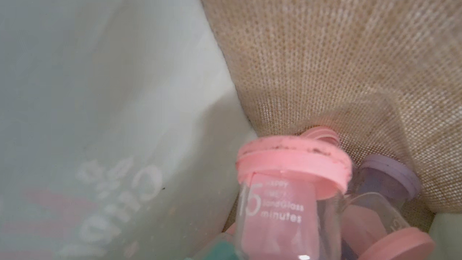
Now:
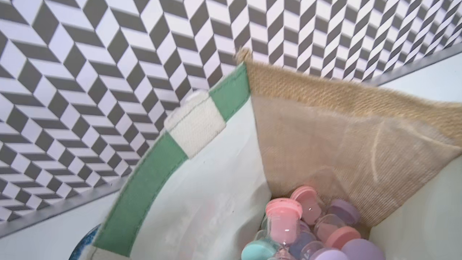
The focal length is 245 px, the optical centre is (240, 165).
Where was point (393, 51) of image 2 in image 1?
out of view
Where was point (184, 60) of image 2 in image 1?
out of view
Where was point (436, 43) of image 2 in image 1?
out of view
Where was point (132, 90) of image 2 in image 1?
out of view
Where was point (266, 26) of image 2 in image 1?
out of view
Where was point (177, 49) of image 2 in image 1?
out of view
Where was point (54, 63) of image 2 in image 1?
out of view
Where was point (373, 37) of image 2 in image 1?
out of view
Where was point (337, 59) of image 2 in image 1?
out of view
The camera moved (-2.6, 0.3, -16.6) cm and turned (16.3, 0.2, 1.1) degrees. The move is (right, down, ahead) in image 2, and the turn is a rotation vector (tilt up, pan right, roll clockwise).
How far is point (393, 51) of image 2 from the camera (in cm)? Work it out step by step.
In image 1: out of view, so can't triangulate
Depth by eye: about 45.9 cm
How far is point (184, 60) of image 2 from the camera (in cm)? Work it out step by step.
In image 1: out of view, so can't triangulate
Depth by eye: about 32.5 cm
